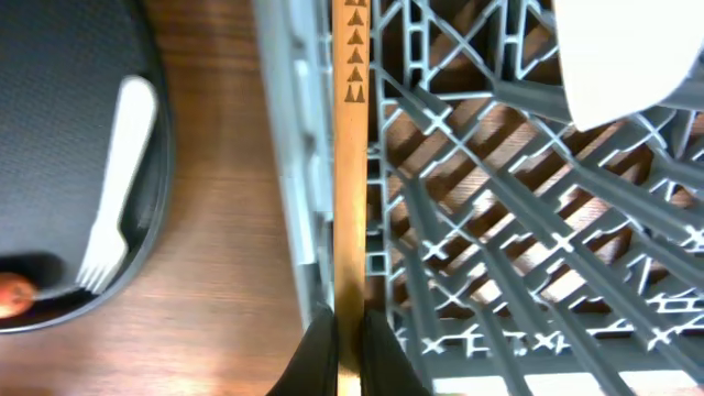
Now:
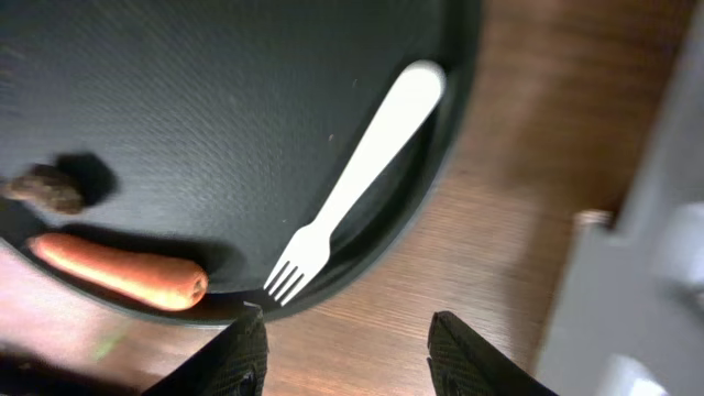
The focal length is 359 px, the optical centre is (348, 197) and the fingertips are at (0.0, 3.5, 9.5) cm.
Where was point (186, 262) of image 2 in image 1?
[3, 274]
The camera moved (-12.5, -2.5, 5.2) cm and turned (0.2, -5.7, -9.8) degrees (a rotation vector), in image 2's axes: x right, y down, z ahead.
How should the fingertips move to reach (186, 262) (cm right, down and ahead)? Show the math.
In image 1: (3, 274)
Lens distortion: small
With the camera's turn undone = (3, 274) rotated by (-0.2, 5.7, 9.8) degrees = (58, 217)
Disparity in x = 58 - 186 = -128 px
Pixels from centre = 58 - 348 = -290 px
Depth = (focal length * move right - pixels from centre * move ahead) / disparity = (359 * (-12.5) - (-290) * 5.2) / (-128) = (-4487.5 - (-1508)) / (-128) = -2979.5 / (-128) = 23.3 cm
Right of the camera = (x - centre x) * depth / focal length = (186 - 348) * 23.3 / 359 = -10.5 cm
Down from the camera = (y - centre y) * depth / focal length = (262 - 197) * 23.3 / 359 = 4.2 cm
From the fingertips = (right, down, depth) - fingertips = (-10.5, 4.2, 23.3) - (0.0, 3.5, 9.5) = (-10.5, 0.7, 13.8) cm
Would the fingertips close on that exact spot? no
